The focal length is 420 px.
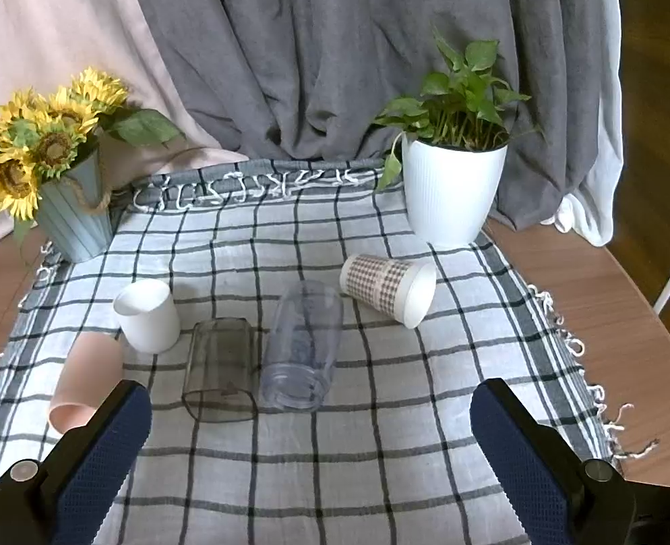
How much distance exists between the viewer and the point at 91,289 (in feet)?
1.699

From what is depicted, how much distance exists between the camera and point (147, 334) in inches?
16.07

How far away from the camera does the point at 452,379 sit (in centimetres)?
40.6

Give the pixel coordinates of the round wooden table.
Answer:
(606, 315)

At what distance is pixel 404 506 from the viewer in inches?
12.20

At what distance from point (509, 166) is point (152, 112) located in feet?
1.817

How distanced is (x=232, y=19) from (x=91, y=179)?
0.302 meters

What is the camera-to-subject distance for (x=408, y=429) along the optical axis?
36.7 centimetres

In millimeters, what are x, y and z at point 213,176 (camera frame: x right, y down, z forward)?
(-202, -160, 659)

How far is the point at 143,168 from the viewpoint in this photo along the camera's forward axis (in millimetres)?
640

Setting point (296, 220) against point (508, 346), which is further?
point (296, 220)

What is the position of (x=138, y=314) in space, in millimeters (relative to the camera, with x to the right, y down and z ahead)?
(-201, 44, 391)

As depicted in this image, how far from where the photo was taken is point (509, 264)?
1.710 feet

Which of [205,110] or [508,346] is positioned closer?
[508,346]

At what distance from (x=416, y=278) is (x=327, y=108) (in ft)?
0.970

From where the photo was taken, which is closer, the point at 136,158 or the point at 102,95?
the point at 102,95

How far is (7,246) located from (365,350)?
2.313 feet

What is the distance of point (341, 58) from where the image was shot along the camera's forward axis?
50.5 centimetres
